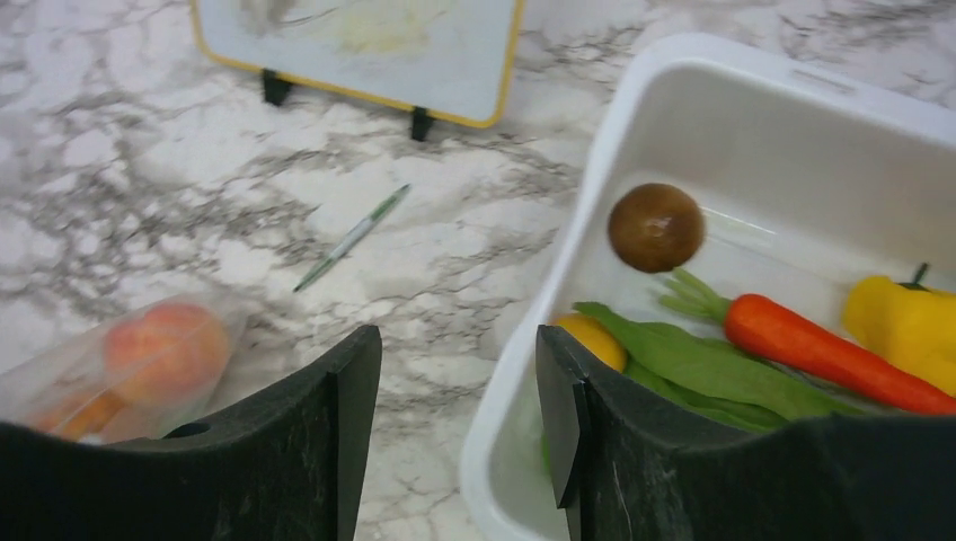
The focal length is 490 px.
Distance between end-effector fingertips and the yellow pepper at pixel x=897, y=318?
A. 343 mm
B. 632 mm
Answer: A
